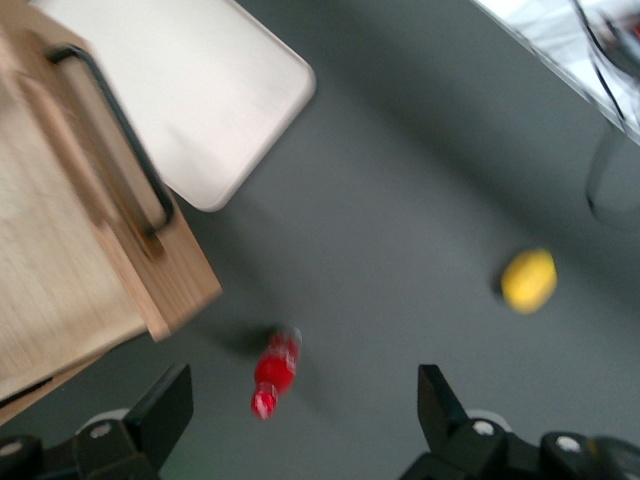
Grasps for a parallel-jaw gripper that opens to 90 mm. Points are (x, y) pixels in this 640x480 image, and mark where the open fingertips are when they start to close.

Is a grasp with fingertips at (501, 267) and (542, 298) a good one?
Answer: Yes

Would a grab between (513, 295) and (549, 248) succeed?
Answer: No

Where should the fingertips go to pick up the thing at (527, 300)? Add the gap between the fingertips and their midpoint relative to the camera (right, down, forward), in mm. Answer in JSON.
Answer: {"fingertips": [[504, 262], [546, 296]], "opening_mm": 84, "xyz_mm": [300, 58, 572]}

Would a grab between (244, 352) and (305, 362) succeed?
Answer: No

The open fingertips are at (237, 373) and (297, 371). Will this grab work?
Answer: No

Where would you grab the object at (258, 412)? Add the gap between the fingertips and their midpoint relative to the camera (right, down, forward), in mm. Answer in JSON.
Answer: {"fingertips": [[249, 379], [288, 391]], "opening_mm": 50, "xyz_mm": [-67, 177, 468]}

